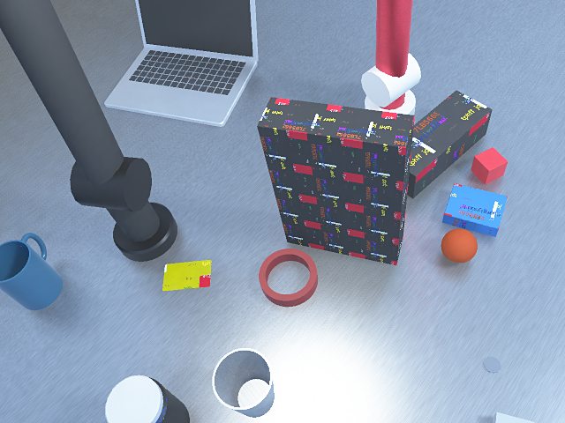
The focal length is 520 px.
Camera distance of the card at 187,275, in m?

Somewhere near 0.92 m.

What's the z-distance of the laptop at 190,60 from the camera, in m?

Somewhere near 1.24 m.

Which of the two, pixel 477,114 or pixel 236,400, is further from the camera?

Pixel 477,114 sits farther back.

